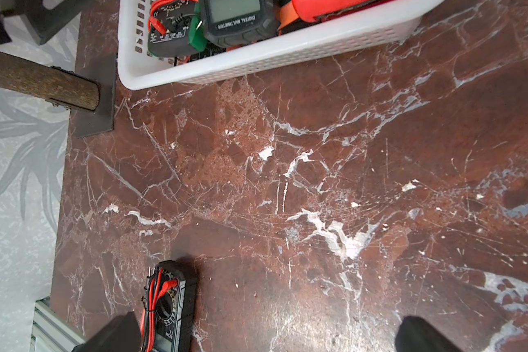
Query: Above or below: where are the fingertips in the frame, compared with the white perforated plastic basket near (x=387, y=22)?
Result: Below.
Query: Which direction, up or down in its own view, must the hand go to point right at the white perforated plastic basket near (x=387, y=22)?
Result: Up.
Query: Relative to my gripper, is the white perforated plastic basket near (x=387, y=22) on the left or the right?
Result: Right.
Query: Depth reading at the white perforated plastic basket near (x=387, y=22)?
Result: Approximately 16.9 cm.
